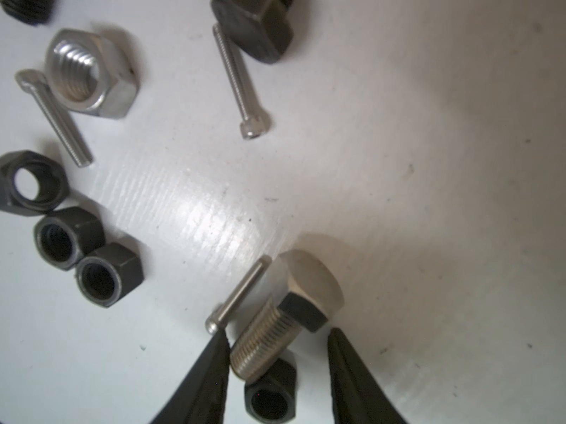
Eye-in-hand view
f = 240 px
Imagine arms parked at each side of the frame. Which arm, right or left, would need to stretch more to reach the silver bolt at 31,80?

right

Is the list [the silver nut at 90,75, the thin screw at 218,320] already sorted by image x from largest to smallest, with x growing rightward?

no

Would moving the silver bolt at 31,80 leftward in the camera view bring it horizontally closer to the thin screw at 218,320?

no

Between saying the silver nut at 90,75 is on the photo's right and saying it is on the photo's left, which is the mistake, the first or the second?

the first

